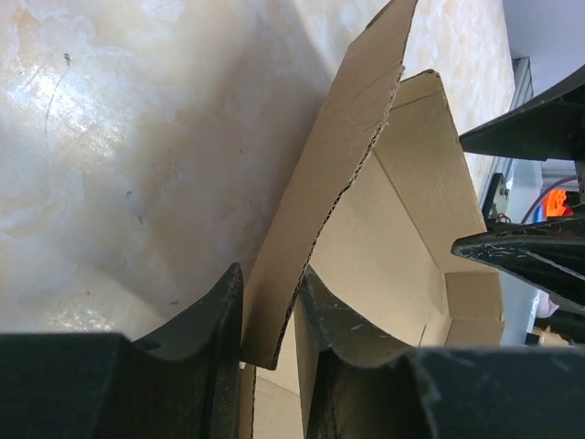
Could you estimate how far the paper box @ (353, 165) is from the camera? Roughly is fine.
Answer:
14 centimetres, roughly.
How far into the scene is the point at (175, 260), counting from the camera? Roughly is fine.
Answer:
The point at (175, 260) sits about 18 centimetres away.
How far does the camera sit from the point at (75, 221)? Roughly is fine.
Answer:
Roughly 15 centimetres.
Looking at this photo, what's the depth of the point at (377, 143)? Roughly is fine.
Answer:
I'd say 30 centimetres.
Pick the nearer of the point at (149, 223) and the point at (446, 120).
Answer:
The point at (149, 223).
By what amount is the point at (426, 271) deeper than the point at (24, 325)? Roughly is fine.
Answer:
Depth difference is 28 centimetres.
I'm wondering how far the point at (24, 325) is from the paper box @ (353, 165). Roughly is fine.
Answer:
Roughly 13 centimetres.
